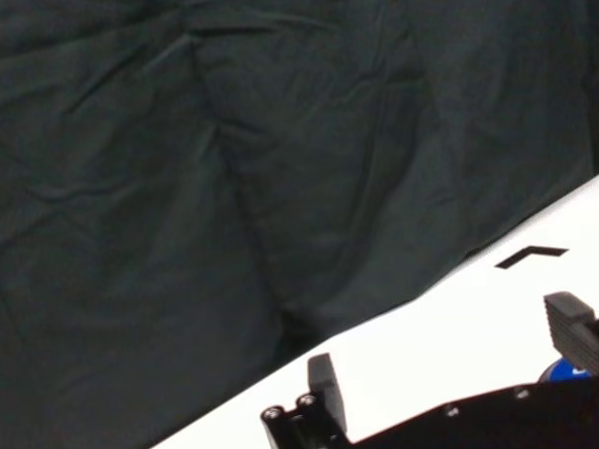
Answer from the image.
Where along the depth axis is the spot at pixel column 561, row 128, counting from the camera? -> 559 mm
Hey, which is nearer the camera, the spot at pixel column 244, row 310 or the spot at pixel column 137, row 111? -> the spot at pixel column 137, row 111
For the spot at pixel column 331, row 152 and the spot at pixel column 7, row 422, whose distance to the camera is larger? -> the spot at pixel column 331, row 152
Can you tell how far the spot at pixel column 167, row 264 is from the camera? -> 394 mm
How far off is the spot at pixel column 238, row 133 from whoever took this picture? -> 421 mm
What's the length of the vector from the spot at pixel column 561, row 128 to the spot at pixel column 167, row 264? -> 395 mm
